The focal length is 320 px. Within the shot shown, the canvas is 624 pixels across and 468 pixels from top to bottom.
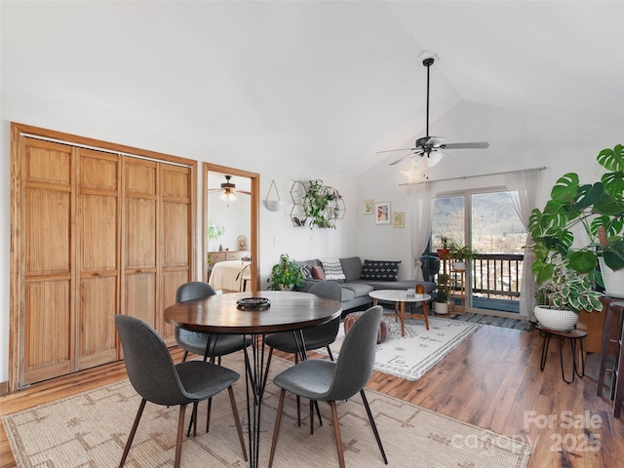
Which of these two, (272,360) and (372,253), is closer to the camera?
(272,360)

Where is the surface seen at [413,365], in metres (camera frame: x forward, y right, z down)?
(3.07, 0.97, 1.25)

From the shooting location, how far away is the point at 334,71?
368 cm

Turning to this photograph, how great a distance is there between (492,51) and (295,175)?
3.08 metres

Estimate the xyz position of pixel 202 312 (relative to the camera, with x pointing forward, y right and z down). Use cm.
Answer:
(192, -65, 46)

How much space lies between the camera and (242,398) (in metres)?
2.43

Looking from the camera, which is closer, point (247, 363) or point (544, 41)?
point (247, 363)

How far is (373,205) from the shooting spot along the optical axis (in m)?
6.41

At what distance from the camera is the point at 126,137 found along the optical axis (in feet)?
10.6

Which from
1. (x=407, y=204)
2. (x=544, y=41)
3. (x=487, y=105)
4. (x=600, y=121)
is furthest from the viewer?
(x=407, y=204)

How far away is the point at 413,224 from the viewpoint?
578cm

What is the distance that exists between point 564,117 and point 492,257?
86.2 inches

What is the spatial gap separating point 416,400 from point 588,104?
3562mm

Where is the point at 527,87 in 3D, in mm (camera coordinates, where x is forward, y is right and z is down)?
(3533, 2360, -1604)

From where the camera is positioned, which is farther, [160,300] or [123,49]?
[160,300]

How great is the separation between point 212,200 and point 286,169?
160 inches

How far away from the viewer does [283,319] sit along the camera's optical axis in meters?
1.73

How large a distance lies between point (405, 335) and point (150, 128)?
374cm

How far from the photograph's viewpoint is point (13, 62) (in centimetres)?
243

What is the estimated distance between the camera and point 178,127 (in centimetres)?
363

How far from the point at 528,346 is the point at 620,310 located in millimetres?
1477

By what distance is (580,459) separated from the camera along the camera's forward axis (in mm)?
1757

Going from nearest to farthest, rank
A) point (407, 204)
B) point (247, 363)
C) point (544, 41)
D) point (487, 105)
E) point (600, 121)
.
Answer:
point (247, 363) → point (544, 41) → point (600, 121) → point (487, 105) → point (407, 204)
